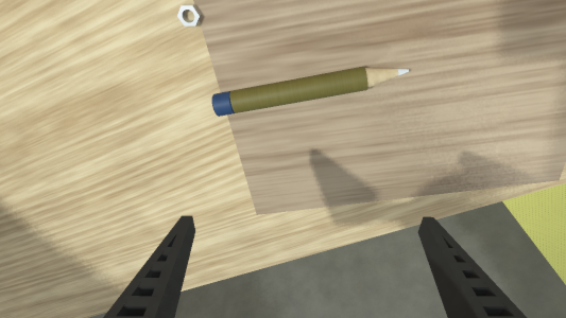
Question: What's farther from the viewpoint: the nut at (185, 19) or the spot at pixel (198, 177)? Reply in plain English.
Answer: Looks like the spot at pixel (198, 177).

Question: Report the point-to-point distance between the nut at (185, 19) and the marker at (301, 89). In mm, please. Reply in plain English.
Answer: They're about 92mm apart.

Question: Who's closer to the camera, the spot at pixel (121, 71) or the spot at pixel (391, 226)? Reply in plain English.
Answer: The spot at pixel (121, 71), I think.

Question: Report the depth value at the marker at (301, 89). In mm, please. Reply in plain English.
Answer: Estimated at 246mm.

